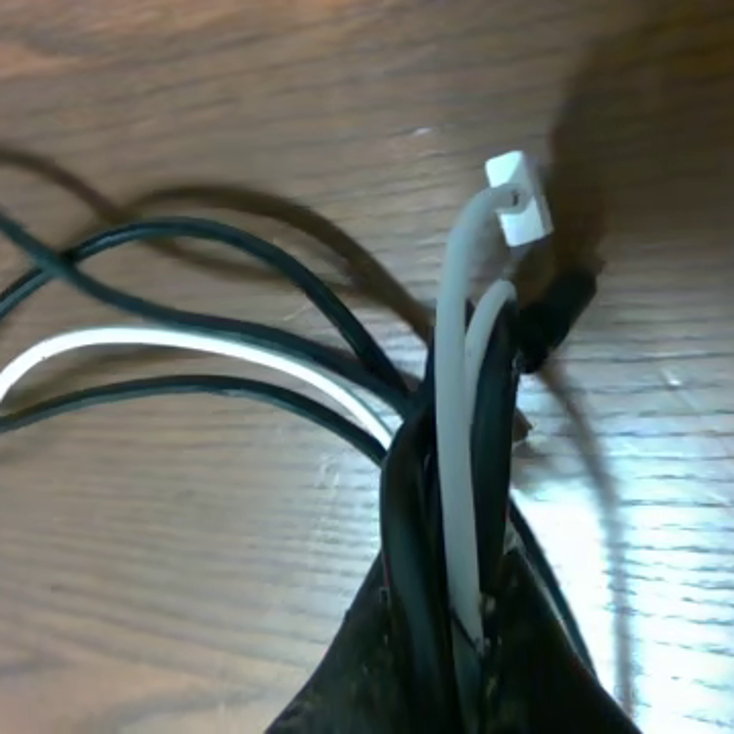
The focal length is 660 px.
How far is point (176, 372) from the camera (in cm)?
17.3
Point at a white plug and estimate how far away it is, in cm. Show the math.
Location: (510, 172)
Opposite edges: (503, 154), (532, 241)
Size in pixels = √((532 − 503)² + (241 − 154)²) = 92 px
True size ≈ 1.8 cm
Distance from the camera = focal length × true size / size in pixels = 660 × 1.8 / 92 = 12.9 cm
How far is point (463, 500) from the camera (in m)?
0.079
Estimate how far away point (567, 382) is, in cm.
14.2
